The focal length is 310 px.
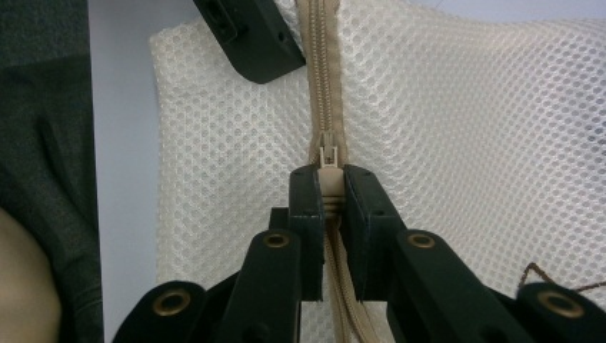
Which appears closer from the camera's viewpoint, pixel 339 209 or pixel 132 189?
pixel 339 209

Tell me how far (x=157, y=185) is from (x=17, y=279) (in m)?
0.121

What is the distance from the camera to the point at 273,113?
0.109 m

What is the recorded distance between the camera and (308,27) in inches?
3.60

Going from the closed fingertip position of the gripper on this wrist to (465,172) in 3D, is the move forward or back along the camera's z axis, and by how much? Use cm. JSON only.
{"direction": "forward", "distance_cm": 3.2}

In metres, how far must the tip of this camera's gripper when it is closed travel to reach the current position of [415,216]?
0.036

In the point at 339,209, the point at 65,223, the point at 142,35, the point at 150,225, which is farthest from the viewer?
the point at 65,223

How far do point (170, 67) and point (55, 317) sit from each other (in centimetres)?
17.2

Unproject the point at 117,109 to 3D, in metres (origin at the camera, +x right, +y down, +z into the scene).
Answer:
(-0.087, -0.029, 0.145)

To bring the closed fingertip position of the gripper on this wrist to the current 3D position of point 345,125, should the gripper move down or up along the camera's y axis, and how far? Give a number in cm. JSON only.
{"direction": "up", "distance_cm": 2.1}

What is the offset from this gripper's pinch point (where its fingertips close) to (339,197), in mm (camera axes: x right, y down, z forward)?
(2, 1, -21)

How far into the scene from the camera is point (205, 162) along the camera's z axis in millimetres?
130

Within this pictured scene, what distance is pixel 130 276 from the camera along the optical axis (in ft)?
0.415

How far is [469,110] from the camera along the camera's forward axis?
147mm

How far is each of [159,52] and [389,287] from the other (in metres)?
0.130

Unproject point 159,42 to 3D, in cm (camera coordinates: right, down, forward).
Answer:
(-6.2, -5.6, 13.4)

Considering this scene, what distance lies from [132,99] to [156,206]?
5.4 cm

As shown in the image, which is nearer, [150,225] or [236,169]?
[236,169]

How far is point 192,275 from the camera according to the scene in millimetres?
113

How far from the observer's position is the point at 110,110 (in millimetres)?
145

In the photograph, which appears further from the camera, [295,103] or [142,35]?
[142,35]

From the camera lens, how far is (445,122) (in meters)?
0.139

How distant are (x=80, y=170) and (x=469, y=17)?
265 mm

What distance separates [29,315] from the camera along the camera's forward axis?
17.5cm

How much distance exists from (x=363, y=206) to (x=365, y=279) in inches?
0.68

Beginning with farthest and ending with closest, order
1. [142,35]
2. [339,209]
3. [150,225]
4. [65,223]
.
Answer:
[65,223]
[142,35]
[150,225]
[339,209]

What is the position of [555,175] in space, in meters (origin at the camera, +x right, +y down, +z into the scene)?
(0.119, 0.002, 0.145)
